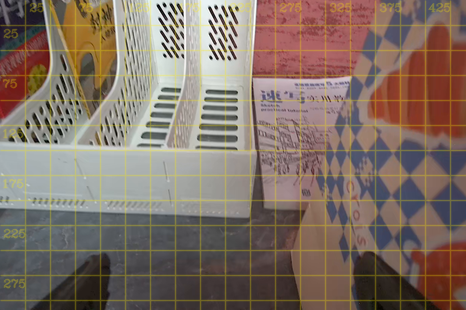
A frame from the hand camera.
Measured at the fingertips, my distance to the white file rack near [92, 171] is 19.2 centimeters.
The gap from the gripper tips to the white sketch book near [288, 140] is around 27.6 centimeters.
